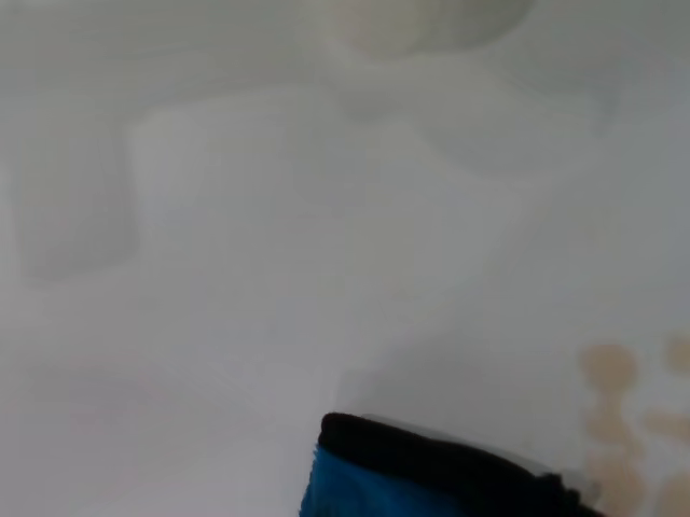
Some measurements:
Find the depth of point x=674, y=374. In cm, please. -> 19.4 centimetres
depth of the tan droplets seen at x=613, y=414
In cm, please. If something is missing from the image, reply 'n/a'. -> 19.4 centimetres
If I'm looking through this camera, how far away is point x=557, y=416, in cm? -> 19.6 centimetres
